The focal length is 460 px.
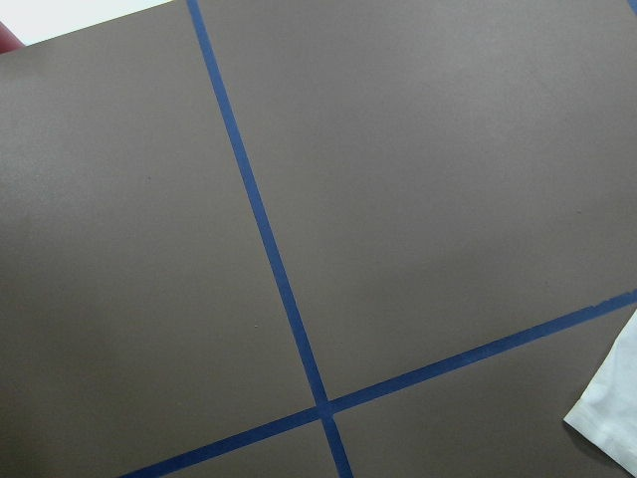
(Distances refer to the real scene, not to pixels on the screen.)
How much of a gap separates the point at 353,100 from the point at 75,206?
0.863ft

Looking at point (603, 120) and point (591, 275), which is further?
point (603, 120)

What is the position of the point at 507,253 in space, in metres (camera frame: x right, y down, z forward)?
(0.157, 0.010, 0.387)

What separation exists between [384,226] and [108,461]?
28.6cm

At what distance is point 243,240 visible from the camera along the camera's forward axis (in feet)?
1.29

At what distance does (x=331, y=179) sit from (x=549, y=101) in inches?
8.31

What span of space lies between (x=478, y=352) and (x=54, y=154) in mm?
402

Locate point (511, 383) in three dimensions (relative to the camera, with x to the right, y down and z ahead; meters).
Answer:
(0.151, 0.112, 0.364)

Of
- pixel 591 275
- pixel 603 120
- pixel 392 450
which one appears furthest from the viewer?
pixel 603 120

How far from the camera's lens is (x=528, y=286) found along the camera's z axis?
15.00 inches

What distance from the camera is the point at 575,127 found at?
0.41 metres

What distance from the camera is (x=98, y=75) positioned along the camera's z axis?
430 millimetres

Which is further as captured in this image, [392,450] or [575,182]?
[575,182]

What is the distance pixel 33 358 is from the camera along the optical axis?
0.37 metres

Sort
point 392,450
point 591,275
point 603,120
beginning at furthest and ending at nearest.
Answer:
point 603,120, point 591,275, point 392,450

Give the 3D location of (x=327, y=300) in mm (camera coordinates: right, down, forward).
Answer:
(7, 48, 381)

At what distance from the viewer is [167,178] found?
406mm

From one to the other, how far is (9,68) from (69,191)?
5.61 inches

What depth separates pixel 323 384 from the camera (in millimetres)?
366

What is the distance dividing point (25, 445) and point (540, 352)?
41.2 cm

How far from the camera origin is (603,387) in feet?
1.18

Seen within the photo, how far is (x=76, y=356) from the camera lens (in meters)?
0.37

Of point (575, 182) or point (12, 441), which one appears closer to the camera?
point (12, 441)
